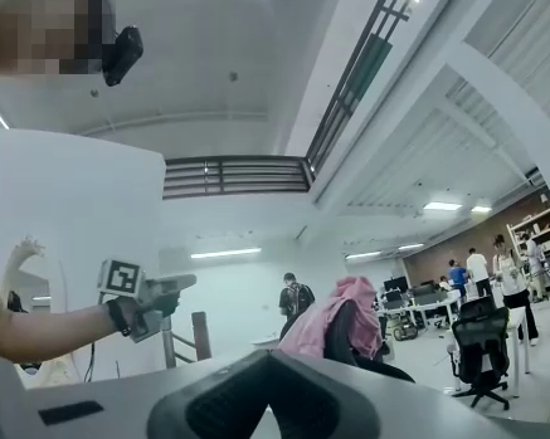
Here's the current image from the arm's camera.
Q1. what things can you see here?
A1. chairs, desks, people, a pink garment, a gloved hand, a railing

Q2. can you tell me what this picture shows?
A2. a wide view of a bright white room with an outstretched arm wearing a glove and a square black and white marker, a pink garment over a chair, and several people and desks in the background.

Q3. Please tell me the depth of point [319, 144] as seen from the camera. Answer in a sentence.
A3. From the look of it, point [319, 144] is 10.4 feet from the camera.

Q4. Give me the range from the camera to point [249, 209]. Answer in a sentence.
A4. The estimated depth of point [249, 209] from the camera is 9.0 feet.

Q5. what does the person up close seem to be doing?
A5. holding out a gloved hand with a marker on it, maybe recording hand motion

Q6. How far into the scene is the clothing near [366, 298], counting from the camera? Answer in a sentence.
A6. The camera sees the clothing near [366, 298] at a depth of 1.3 feet.

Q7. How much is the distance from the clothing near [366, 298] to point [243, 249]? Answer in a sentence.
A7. The distance from the clothing near [366, 298] to point [243, 249] is 9.7 feet.

